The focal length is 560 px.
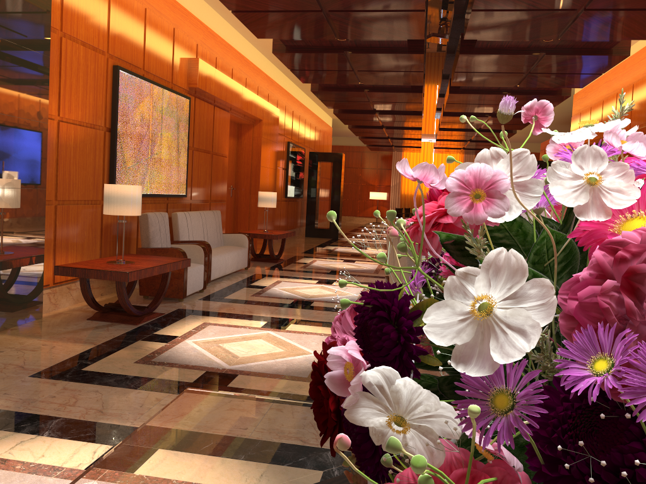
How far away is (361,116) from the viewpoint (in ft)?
46.0

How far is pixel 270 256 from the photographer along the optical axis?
1002 centimetres

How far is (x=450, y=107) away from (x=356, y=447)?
477 inches

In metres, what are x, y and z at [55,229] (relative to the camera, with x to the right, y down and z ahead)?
(-2.58, 0.09, 5.38)

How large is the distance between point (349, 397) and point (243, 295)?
21.3 ft

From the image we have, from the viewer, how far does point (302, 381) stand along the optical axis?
3798mm

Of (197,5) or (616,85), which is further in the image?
(616,85)

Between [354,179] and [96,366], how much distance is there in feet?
79.4

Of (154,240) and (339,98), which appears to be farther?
(339,98)

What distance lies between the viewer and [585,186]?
0.42m

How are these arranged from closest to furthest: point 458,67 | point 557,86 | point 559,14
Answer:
point 559,14
point 458,67
point 557,86

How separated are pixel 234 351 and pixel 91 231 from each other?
250cm

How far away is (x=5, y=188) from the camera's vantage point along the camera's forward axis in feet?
15.2

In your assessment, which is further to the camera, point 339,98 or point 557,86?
point 339,98

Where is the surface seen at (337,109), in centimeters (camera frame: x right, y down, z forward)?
(36, -270, 1375)

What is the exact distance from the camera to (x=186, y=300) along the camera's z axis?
6324mm

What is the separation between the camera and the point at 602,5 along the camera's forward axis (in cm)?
553

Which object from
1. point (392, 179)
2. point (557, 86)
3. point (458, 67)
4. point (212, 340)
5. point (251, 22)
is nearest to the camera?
point (212, 340)

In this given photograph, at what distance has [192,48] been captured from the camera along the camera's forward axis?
27.0 feet

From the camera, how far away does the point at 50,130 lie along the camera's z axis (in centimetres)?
520

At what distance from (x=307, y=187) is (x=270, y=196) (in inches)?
250

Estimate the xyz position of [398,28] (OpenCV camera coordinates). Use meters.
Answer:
(0.89, -2.26, 6.59)

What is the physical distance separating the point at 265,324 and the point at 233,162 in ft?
21.5
